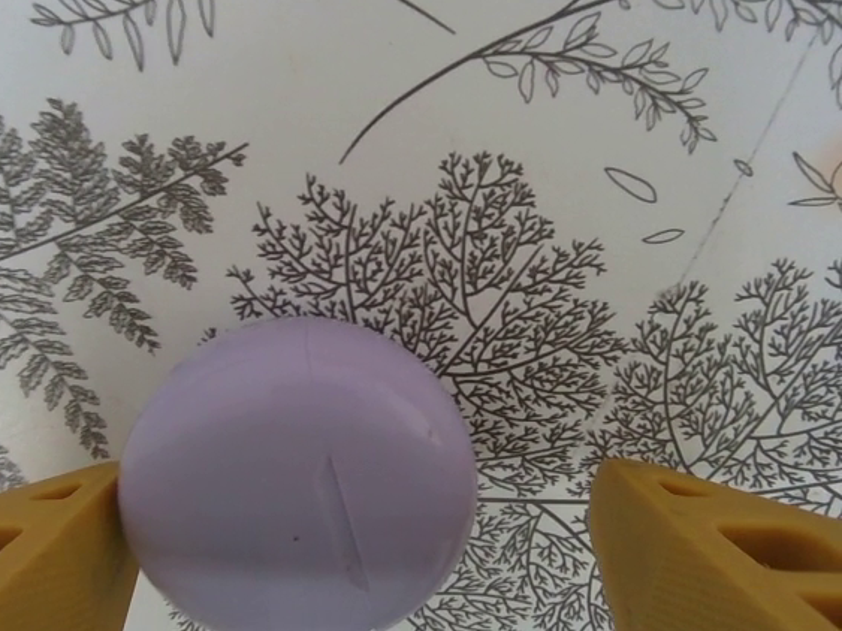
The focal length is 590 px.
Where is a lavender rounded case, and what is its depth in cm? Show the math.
Location: (296, 473)
Opposite edges: (120, 476), (476, 476)
Size in the image = 476 - 120 = 356 px
Real size ~ 4.9 cm
Depth = focal length * real size / size in the image = 590 * 4.9 / 356 = 8.1 cm
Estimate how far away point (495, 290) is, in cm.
8.8
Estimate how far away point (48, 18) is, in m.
0.07
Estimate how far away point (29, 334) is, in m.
0.09
